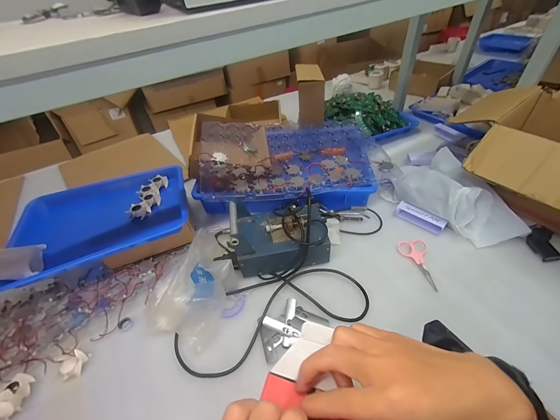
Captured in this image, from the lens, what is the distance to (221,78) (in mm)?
1782

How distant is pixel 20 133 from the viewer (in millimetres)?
1778

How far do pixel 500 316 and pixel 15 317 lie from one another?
0.884m

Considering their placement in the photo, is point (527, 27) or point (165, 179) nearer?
point (165, 179)

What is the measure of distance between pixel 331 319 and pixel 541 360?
31.6 cm

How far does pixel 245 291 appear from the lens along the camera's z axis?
0.496 m

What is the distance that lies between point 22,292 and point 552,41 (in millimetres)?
1195

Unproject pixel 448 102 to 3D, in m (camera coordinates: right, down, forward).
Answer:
(0.542, -0.347, 0.835)

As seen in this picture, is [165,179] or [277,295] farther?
[165,179]

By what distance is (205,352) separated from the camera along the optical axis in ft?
1.379

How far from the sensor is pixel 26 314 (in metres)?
0.497

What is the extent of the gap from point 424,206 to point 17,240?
819 millimetres

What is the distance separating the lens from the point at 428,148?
0.783 meters

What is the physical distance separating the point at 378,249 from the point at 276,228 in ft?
0.732

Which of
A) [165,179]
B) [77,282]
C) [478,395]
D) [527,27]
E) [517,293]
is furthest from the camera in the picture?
[527,27]

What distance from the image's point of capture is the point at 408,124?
2.794 feet

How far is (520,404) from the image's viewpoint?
0.192 m

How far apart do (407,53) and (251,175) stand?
0.663 metres

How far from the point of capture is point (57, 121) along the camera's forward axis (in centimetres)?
155.4

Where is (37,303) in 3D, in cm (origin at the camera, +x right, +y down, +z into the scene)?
(-47.9, 18.5, 51.3)

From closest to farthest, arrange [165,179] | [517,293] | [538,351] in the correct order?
[538,351] → [517,293] → [165,179]

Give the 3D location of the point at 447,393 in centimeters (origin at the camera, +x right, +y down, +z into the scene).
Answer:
(11.9, 13.1, 18.5)
